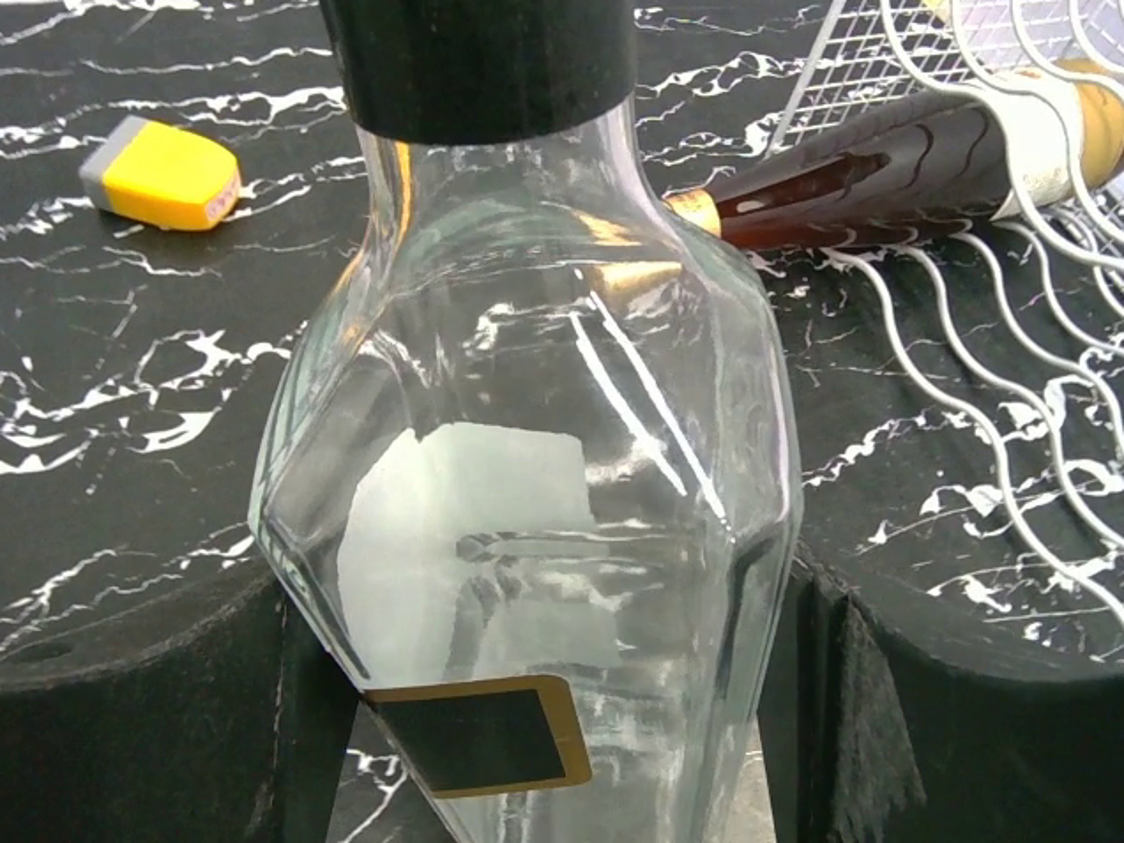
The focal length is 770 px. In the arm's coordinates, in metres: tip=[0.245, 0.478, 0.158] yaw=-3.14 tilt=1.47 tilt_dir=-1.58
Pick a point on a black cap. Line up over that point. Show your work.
Black cap: at (470, 69)
Spot straight below the gripper: (503, 702)
Error right in the picture ≈ -0.023 m
Error up in the picture ≈ -0.001 m
Picture right, in the arm's axes = (cos(yaw), sin(yaw)) = (cos(-3.14), sin(-3.14)) = (-1.000, -0.002)
Picture up, in the arm's axes = (-sin(yaw), cos(yaw)) = (0.002, -1.000)
Move = error right * picture right + error up * picture up = -0.023 * (-1.000, -0.002) + (-0.001) * (0.002, -1.000) = (0.023, 0.001) m
New position = tip + move = (0.245, 0.478) + (0.023, 0.001) = (0.268, 0.479) m
Distance to move = sqrt(0.023^2 + 0.001^2) = 0.023 m
Already lined up (within 0.02 m)? 0.023 >= 0.02, so no
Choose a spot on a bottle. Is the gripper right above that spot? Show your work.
Bottle: at (898, 175)
Spot straight below the gripper: (503, 702)
Error right in the picture ≈ 0.167 m
Error up in the picture ≈ 0.234 m
Picture right, in the arm's axes = (cos(yaw), sin(yaw)) = (cos(-3.14), sin(-3.14)) = (-1.000, -0.002)
Picture up, in the arm's axes = (-sin(yaw), cos(yaw)) = (0.002, -1.000)
Move = error right * picture right + error up * picture up = 0.167 * (-1.000, -0.002) + 0.234 * (0.002, -1.000) = (-0.167, -0.234) m
New position = tip + move = (0.245, 0.478) + (-0.167, -0.234) = (0.078, 0.244) m
Distance to move = sqrt((-0.167)^2 + (-0.234)^2) = 0.287 m
Lined up (within 0.02 m)? 0.287 >= 0.02, so no
